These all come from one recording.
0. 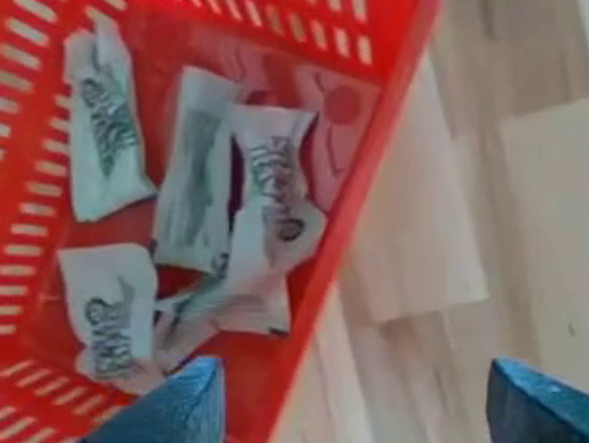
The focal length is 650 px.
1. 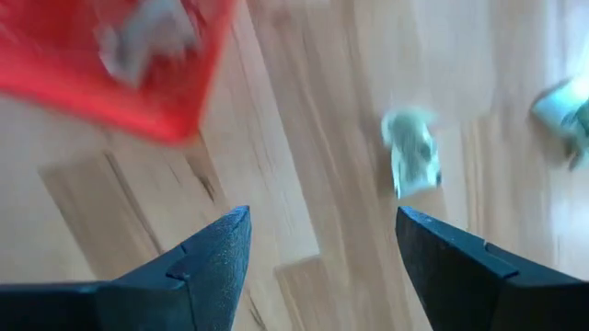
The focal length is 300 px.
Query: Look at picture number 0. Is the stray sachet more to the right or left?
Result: left
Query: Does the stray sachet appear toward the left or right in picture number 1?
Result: right
